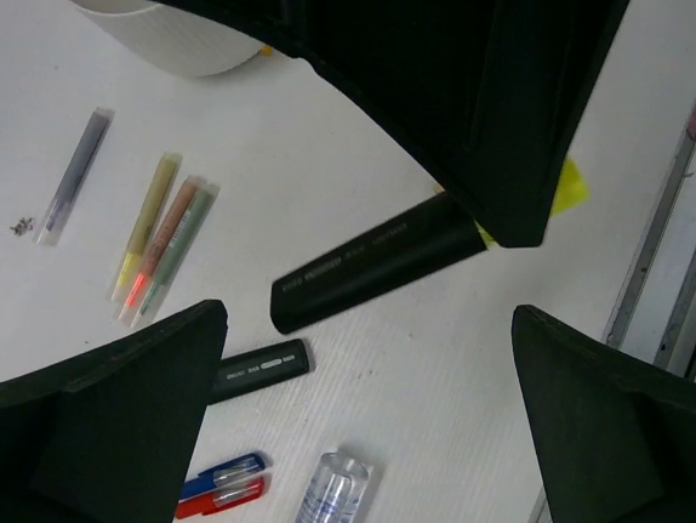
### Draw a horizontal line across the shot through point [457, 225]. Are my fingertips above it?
no

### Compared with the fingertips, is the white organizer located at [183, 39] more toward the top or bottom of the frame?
top

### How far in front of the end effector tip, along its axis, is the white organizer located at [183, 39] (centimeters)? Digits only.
21.6

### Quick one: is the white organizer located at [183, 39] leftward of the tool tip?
yes

